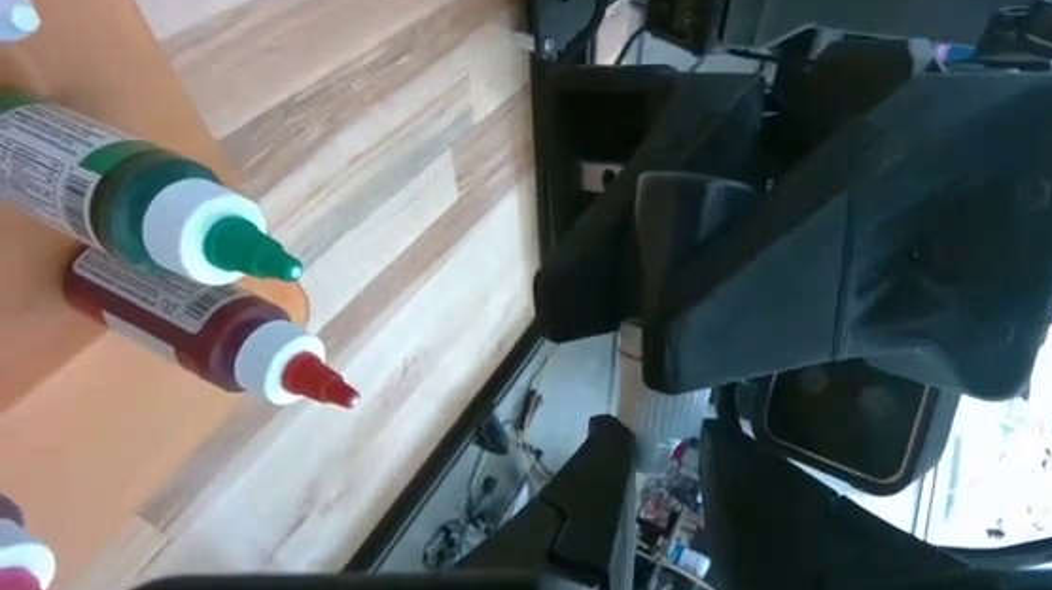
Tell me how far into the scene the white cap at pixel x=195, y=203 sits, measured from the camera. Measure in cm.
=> Around 15.9 centimeters.
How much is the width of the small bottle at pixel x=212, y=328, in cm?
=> I'd estimate 3.2 centimeters.
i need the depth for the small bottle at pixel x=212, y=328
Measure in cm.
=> It's 20.5 centimeters away.
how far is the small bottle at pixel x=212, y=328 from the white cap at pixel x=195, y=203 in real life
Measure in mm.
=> That's roughly 61 millimeters.
